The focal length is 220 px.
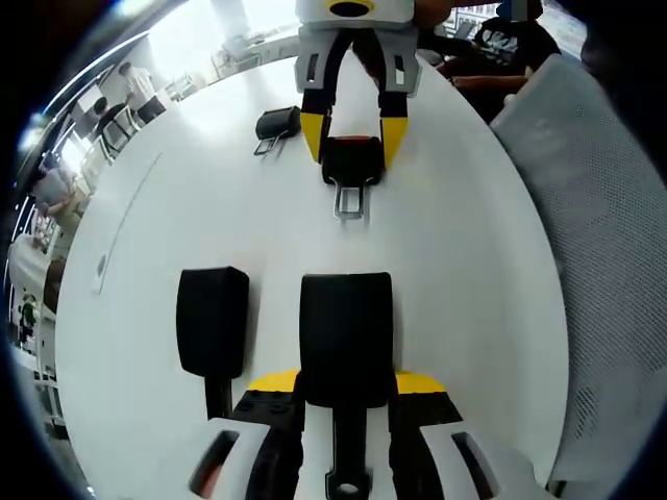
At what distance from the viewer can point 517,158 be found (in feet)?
0.58

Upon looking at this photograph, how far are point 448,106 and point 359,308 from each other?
0.965 ft

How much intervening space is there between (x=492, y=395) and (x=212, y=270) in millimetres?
199

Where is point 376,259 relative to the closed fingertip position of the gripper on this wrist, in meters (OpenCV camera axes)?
(0.018, -0.062, 0.029)

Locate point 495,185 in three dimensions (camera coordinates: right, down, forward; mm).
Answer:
(141, -74, 162)

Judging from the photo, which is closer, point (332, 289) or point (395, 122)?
point (332, 289)

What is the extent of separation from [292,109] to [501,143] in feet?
0.82

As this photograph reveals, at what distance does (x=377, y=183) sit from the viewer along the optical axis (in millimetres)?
169

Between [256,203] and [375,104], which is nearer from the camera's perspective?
[256,203]

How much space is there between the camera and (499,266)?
0.14 metres

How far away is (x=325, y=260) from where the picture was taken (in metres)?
0.15

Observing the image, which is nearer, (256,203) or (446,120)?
(256,203)

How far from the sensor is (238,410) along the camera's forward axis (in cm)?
6.3

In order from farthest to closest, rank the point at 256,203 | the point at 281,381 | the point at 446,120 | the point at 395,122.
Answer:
1. the point at 446,120
2. the point at 256,203
3. the point at 395,122
4. the point at 281,381

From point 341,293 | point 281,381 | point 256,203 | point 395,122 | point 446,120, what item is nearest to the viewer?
point 281,381

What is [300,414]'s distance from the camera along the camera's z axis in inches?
3.03

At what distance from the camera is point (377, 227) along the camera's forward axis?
15.4cm

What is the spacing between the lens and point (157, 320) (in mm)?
141

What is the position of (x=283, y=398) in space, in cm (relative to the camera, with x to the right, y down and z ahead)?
(-2.4, 5.4, 7.5)

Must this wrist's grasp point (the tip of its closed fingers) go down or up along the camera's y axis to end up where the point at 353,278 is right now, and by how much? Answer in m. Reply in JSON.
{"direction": "up", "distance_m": 0.052}

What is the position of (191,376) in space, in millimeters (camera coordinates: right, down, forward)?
(-116, 85, 123)

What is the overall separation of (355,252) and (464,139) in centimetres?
18.4

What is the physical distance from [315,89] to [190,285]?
17.4cm

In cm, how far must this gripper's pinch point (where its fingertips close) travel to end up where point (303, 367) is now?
3.2

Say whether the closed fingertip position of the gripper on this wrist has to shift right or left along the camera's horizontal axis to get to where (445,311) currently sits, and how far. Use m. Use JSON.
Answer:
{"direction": "right", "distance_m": 0.061}

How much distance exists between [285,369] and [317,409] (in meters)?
0.03

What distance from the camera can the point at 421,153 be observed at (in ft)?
0.59
